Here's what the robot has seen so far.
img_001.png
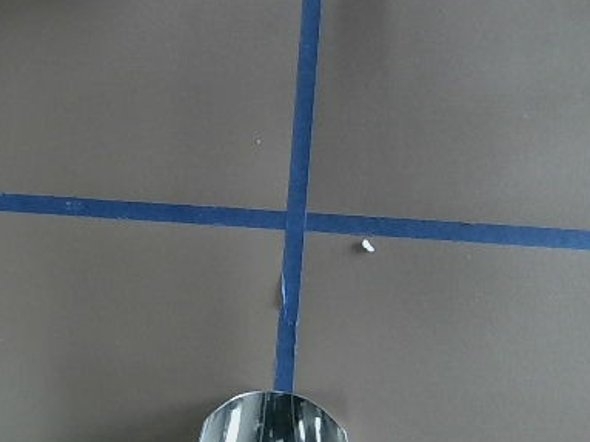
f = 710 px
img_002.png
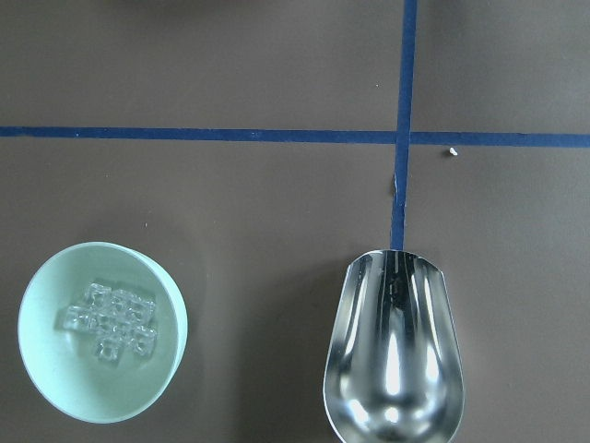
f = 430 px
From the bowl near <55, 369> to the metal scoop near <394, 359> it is 274 mm.
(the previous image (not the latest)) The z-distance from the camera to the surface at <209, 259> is 375 mm.
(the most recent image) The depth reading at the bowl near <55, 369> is 350 mm.
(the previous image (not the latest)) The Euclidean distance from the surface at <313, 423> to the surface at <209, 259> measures 100 mm.
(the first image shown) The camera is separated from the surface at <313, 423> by 355 mm.
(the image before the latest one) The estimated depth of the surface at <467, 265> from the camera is 375 mm.
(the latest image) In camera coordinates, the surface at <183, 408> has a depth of 366 mm.
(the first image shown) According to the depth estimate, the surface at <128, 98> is 384 mm from the camera.
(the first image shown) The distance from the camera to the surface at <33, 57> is 386 mm.
